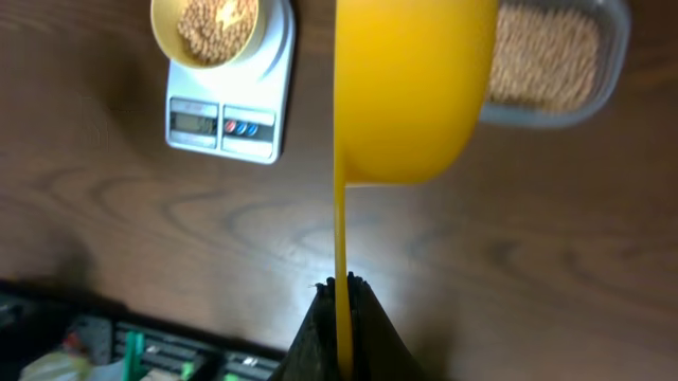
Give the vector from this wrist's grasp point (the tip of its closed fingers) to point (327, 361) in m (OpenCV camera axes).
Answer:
(-0.001, -0.005, -0.036)

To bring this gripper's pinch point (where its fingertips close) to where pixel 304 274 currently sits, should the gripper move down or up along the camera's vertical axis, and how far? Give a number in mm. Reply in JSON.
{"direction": "down", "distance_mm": 75}

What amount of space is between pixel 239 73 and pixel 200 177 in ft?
0.495

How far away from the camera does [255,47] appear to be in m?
0.362

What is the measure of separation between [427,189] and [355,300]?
13.24 inches

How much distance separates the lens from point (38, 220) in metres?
0.514

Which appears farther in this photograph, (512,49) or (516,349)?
(516,349)

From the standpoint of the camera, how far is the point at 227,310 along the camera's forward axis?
46.7cm

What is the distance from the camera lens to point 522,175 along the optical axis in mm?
377

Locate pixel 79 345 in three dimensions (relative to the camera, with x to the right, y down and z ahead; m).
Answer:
(-0.365, 0.224, 0.486)

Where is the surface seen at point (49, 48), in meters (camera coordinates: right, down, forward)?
(-0.404, -0.198, 0.479)

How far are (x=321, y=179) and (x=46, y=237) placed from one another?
440mm

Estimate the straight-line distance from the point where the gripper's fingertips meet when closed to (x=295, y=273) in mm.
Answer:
359

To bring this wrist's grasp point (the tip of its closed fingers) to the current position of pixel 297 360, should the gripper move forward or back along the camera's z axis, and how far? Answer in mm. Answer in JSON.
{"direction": "back", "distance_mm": 36}

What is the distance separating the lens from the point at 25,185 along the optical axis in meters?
0.512

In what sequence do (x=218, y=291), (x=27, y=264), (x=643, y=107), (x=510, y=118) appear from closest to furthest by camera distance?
(x=510, y=118), (x=643, y=107), (x=218, y=291), (x=27, y=264)

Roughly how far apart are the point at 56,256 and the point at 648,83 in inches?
30.98

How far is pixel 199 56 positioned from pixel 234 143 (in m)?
0.104

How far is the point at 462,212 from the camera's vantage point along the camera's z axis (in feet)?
1.292

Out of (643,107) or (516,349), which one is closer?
(643,107)

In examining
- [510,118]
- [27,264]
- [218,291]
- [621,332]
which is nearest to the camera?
[510,118]

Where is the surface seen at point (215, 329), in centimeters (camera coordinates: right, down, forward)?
(-16.7, 19.5, 47.4)

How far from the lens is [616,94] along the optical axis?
0.352m

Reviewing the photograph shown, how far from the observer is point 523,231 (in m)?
0.383

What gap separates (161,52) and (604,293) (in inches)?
23.78

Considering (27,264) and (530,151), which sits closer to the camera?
(530,151)

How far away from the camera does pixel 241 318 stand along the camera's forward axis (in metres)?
0.464
